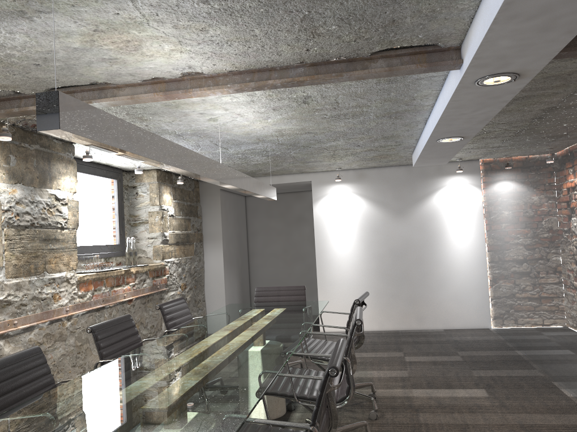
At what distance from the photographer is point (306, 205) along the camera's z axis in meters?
8.17

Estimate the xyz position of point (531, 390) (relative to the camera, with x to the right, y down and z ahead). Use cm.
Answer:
(188, 135, 388)

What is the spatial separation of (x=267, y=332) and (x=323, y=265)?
3.71 m

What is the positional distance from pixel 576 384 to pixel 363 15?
3130 mm

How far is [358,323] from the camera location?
2.63m

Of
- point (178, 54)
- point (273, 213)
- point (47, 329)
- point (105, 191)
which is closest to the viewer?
point (178, 54)

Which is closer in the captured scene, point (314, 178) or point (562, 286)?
point (562, 286)

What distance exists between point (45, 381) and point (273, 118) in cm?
222

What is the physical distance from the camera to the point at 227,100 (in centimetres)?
311

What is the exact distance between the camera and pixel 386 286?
21.6ft

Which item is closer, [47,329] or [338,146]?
[47,329]

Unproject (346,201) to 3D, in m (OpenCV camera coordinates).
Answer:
(0.78, -0.19, 6.70)

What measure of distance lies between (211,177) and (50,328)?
1.90 m

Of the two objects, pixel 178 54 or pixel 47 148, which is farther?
pixel 47 148

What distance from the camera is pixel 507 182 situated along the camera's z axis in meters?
5.17

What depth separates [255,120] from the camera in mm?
3674

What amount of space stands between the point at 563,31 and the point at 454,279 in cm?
487

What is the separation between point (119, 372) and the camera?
229cm

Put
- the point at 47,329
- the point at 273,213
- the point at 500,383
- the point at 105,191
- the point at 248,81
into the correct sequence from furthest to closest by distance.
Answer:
1. the point at 273,213
2. the point at 105,191
3. the point at 500,383
4. the point at 47,329
5. the point at 248,81

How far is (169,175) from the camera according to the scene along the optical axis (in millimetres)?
6022

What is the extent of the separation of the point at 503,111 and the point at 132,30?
2.88 metres

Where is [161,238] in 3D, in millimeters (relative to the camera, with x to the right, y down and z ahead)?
(-1452, 262, 5723)

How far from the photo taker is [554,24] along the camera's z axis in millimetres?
1843
